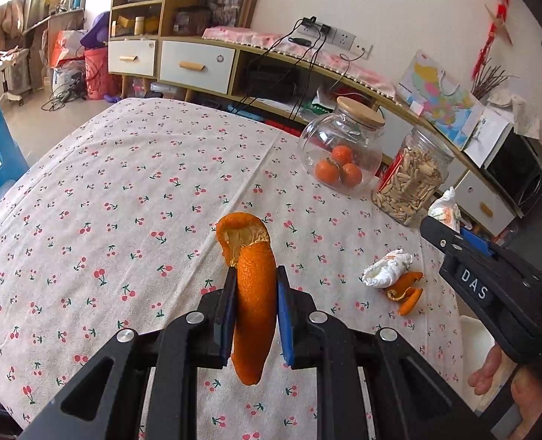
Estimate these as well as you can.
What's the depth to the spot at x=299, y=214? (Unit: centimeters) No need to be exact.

Estimated at 30 cm.

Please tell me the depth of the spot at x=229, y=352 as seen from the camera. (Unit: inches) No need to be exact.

It's about 3 in away.

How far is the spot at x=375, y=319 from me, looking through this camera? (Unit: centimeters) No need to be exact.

The depth is 23 cm.

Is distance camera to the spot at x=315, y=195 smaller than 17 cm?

no

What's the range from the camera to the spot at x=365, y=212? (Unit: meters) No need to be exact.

Its depth is about 0.34 m.

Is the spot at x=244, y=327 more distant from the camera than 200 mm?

no

